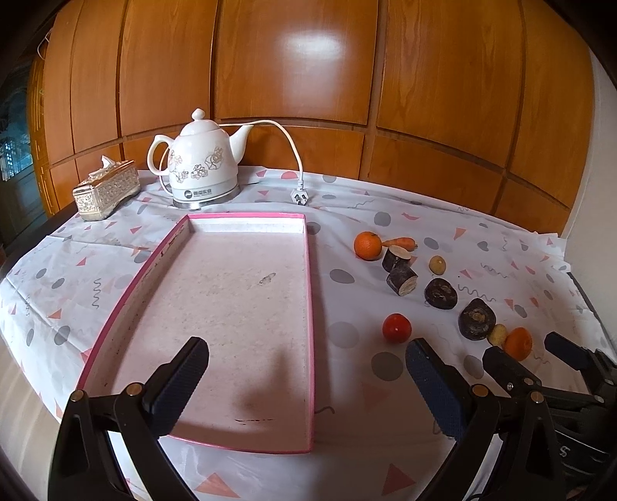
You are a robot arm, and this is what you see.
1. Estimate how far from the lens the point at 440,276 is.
31.3 cm, roughly.
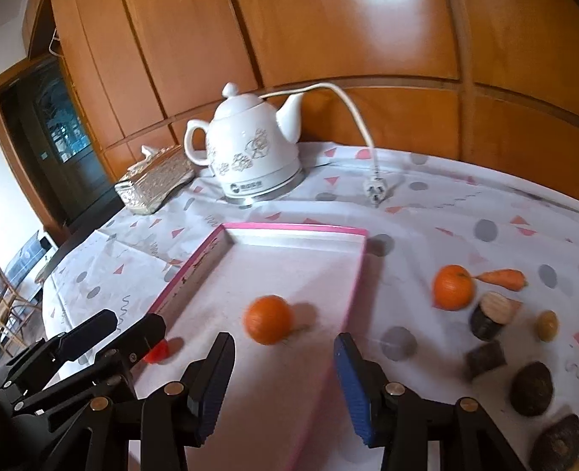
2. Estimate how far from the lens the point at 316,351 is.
19.3 cm, roughly.
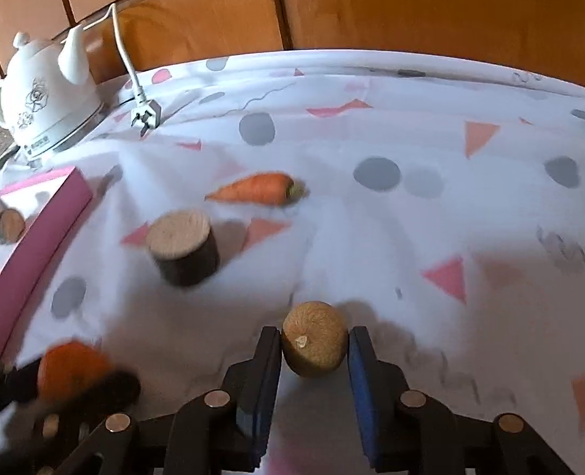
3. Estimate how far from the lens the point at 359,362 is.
9.6 cm, roughly.
